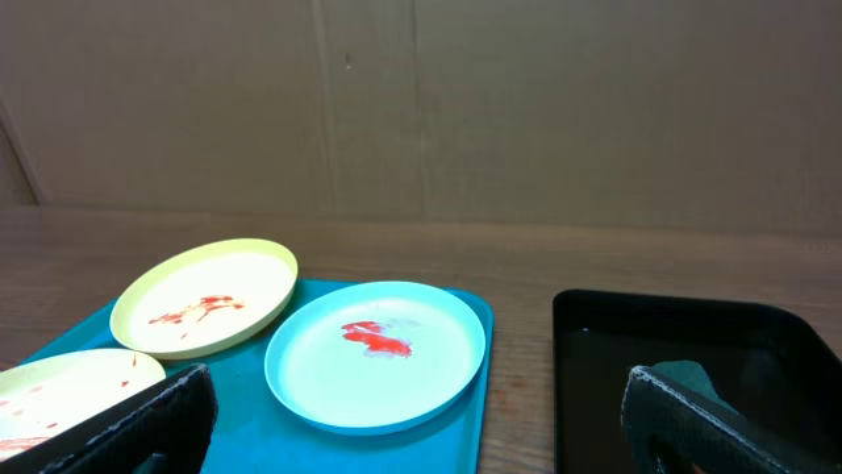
Question: To slide the yellow-green plate near 66,387 to the horizontal centre of the photo, which way should it move, left or right?
A) left B) right
Answer: B) right

Question: If someone blew on the yellow-green plate near 66,387 from the side facing away from the middle of the photo, which way would it drift in the image, left or right?
A) left B) right
Answer: B) right

